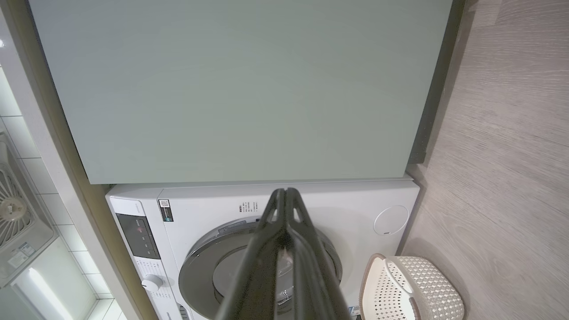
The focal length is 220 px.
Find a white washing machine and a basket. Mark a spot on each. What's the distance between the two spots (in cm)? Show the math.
White washing machine: at (186, 222), depth ~ 57.4 cm
Basket: at (407, 292), depth ~ 50.0 cm
Gap in the image plane ~ 56.7 cm
Depth gap = 57.4 - 50.0 = 7.4 cm
Total distance = sqrt(gap in the image plane**2 + depth gap**2) = sqrt(56.7**2 + 7.4**2) = 57.2 cm
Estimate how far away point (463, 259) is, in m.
0.528
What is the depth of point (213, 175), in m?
0.537
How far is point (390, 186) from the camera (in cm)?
62.6
